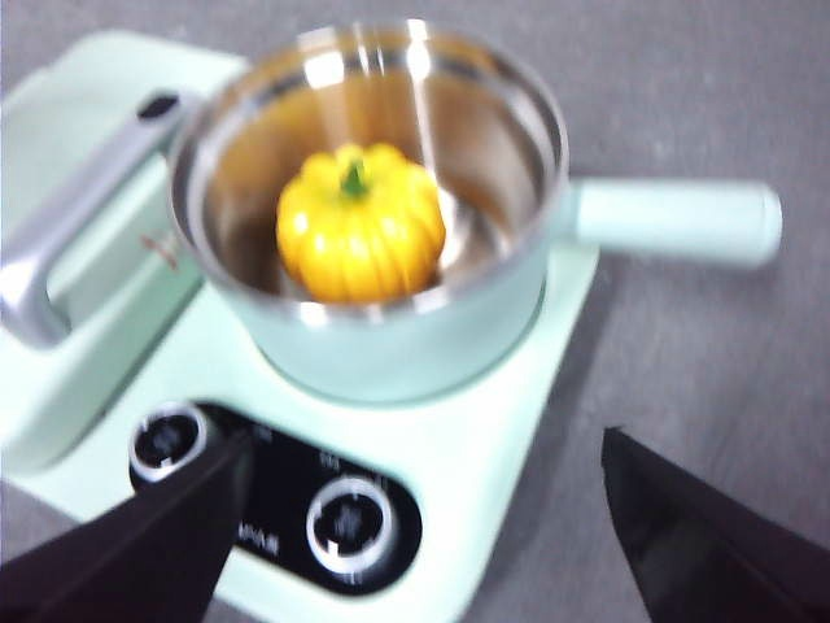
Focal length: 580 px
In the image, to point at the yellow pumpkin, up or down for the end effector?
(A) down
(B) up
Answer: B
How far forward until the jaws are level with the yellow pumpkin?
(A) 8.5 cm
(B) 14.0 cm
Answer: B
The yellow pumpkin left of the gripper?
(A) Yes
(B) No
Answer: A
